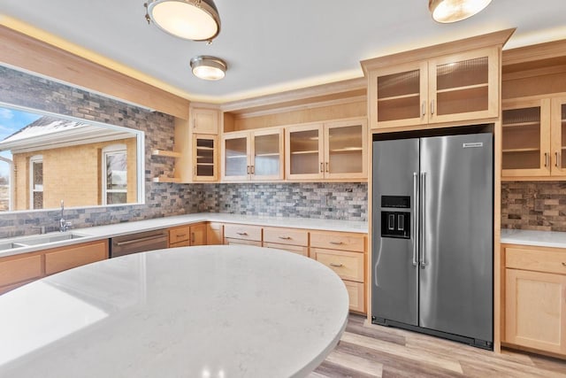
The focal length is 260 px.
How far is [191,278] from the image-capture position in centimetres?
104

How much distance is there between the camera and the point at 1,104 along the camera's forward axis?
2.08 metres

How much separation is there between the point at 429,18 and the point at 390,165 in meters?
1.13

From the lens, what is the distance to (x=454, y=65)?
7.14 ft

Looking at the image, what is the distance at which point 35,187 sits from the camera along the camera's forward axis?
2.38 meters

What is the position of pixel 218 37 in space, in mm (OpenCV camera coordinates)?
(-516, -1217, 2086)

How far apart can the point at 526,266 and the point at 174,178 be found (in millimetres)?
3697

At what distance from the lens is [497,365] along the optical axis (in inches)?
73.4

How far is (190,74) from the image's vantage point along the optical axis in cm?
275

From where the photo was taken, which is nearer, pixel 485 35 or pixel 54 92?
pixel 485 35

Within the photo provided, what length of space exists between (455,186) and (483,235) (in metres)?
0.43

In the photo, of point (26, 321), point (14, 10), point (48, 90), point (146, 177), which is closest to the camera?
point (26, 321)

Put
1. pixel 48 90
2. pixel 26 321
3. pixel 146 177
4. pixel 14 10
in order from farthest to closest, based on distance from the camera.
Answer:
pixel 146 177 → pixel 48 90 → pixel 14 10 → pixel 26 321

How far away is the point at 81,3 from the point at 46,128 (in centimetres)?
141

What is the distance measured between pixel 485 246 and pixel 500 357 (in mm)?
821

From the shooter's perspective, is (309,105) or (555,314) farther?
(309,105)

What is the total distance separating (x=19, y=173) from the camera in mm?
2277

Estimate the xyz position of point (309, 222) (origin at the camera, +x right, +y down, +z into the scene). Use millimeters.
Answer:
(296, 381, 2941)

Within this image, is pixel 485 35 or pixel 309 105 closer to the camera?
pixel 485 35

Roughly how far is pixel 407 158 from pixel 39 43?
3.13 meters

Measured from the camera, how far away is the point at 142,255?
55.1 inches

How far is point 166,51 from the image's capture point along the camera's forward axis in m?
2.28

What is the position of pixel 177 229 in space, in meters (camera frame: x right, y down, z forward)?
(-1.19, 0.46, 2.92)
